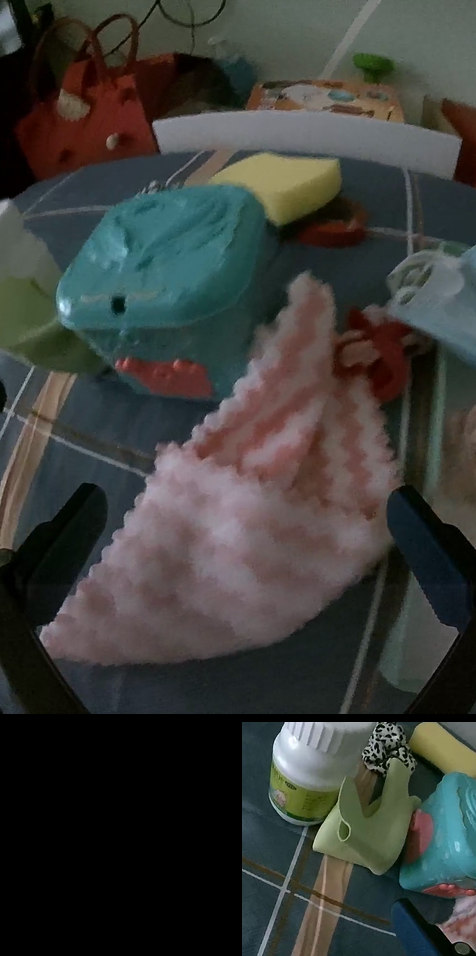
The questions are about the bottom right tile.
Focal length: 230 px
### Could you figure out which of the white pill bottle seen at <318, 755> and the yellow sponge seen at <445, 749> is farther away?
The yellow sponge.

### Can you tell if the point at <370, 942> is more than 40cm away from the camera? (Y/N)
N.

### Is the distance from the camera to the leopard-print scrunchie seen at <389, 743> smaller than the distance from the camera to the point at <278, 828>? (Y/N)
N.

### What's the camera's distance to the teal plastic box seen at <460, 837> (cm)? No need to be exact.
Approximately 13cm.

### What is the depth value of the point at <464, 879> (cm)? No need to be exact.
Approximately 14cm.

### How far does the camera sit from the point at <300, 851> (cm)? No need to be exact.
Approximately 17cm.

